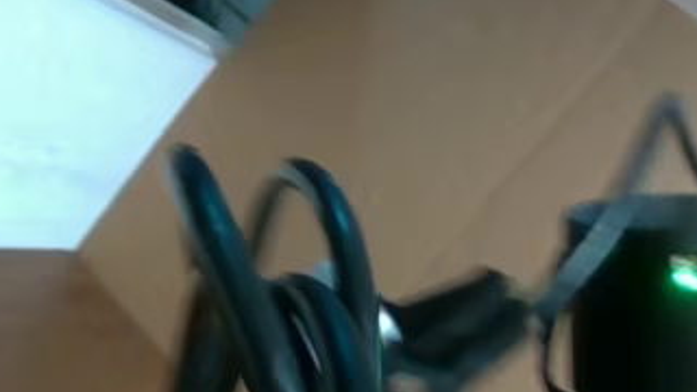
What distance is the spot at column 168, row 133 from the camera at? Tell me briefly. The camera is 1.021 metres from the spot at column 168, row 133.
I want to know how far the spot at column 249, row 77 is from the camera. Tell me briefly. 0.987 metres, roughly.
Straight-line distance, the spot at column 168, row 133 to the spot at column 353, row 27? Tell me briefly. Around 0.304 metres.
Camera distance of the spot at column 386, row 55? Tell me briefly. The spot at column 386, row 55 sits about 0.924 metres away.
